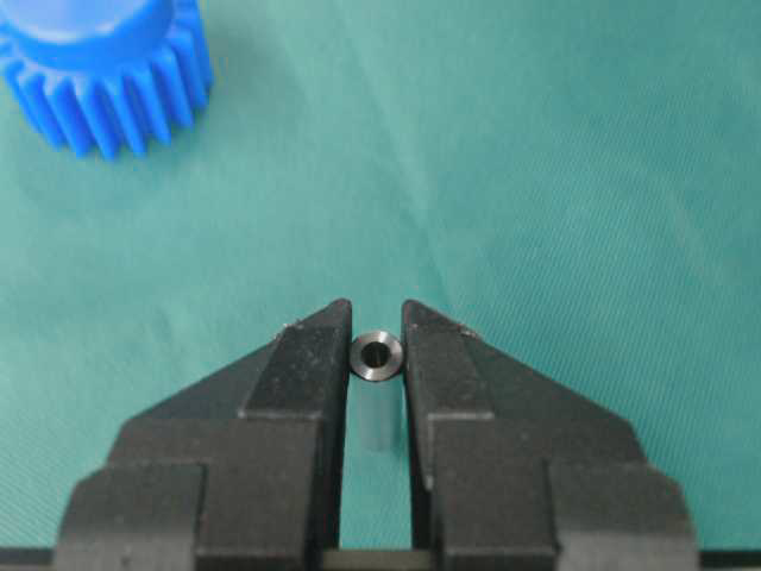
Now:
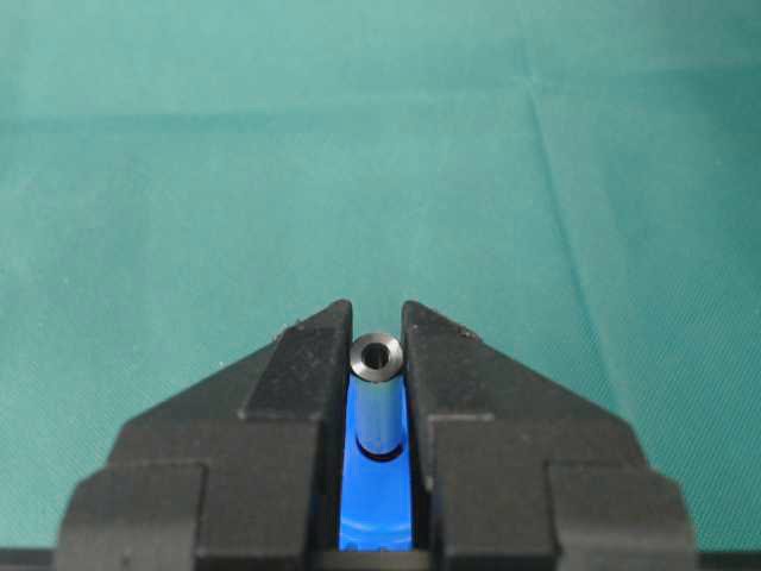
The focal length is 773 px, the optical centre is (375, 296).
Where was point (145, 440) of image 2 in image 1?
on the gripper
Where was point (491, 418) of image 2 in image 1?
on the gripper
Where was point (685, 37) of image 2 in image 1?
out of view
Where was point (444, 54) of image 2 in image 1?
out of view
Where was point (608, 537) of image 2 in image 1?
on the gripper
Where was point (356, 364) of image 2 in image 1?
moved
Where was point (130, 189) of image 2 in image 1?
out of view
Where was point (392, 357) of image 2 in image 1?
moved
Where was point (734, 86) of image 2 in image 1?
out of view
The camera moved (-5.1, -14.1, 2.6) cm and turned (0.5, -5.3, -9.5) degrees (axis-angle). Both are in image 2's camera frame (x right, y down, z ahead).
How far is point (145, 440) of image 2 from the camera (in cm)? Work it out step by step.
Same point in image 1: it moves with the camera, so can't triangulate
Depth ≈ 8.8 cm
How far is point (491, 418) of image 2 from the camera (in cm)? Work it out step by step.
Same point in image 1: it moves with the camera, so can't triangulate
Depth ≈ 9.7 cm
